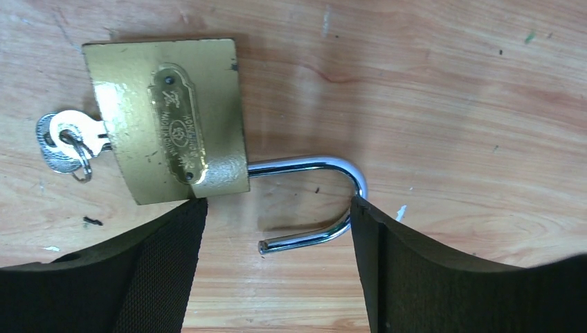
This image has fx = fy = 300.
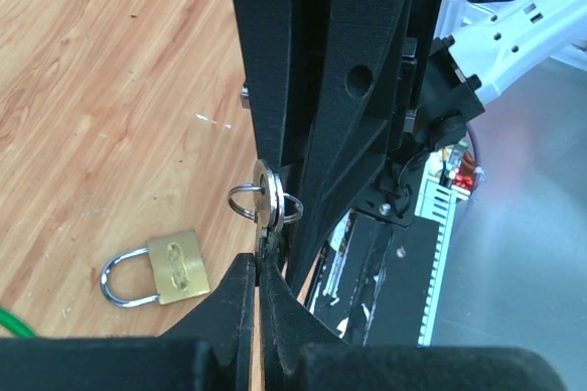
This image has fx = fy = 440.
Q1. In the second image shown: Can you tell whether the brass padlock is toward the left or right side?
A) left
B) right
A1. A

